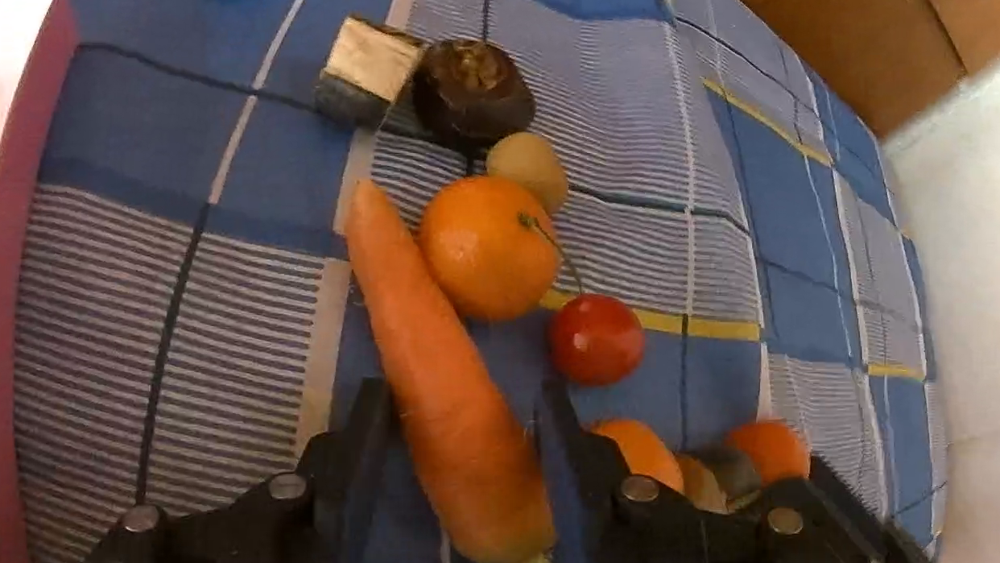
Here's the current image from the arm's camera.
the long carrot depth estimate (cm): 11.4
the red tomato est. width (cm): 3.0
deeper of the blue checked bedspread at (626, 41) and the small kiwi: blue checked bedspread
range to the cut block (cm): 13.3
